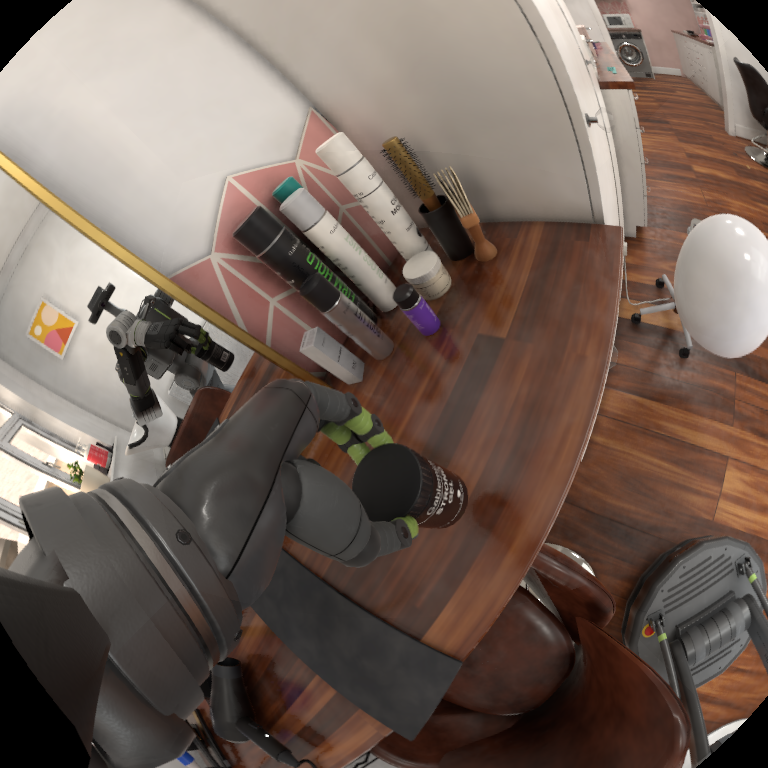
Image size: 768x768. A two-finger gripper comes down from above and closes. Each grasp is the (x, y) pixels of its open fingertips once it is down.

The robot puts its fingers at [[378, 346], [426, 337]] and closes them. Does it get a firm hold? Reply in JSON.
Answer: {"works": false, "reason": "misses"}

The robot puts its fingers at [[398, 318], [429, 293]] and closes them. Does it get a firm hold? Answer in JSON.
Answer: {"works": true}

